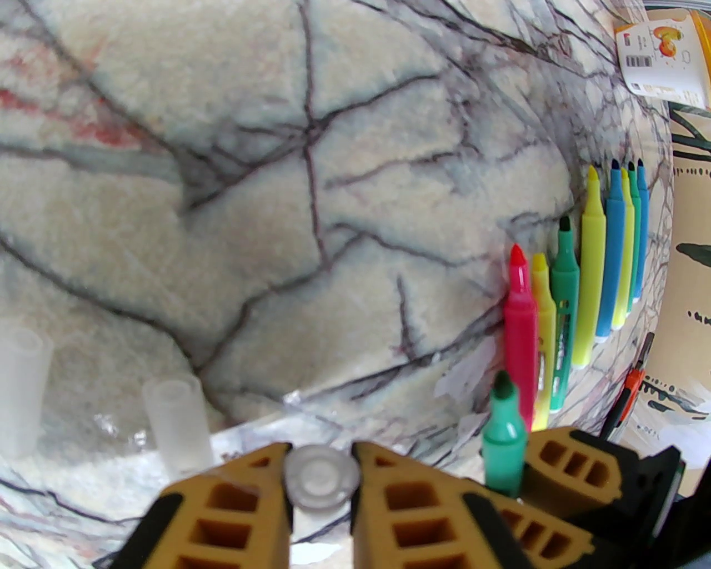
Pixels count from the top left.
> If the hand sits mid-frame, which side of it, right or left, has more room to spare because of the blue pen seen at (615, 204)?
left
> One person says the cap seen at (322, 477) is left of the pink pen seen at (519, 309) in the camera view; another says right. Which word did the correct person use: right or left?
left
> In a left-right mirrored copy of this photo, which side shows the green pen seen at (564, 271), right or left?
left
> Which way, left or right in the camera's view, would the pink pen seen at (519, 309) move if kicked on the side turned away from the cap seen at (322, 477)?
left
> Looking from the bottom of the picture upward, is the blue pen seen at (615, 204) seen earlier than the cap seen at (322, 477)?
no
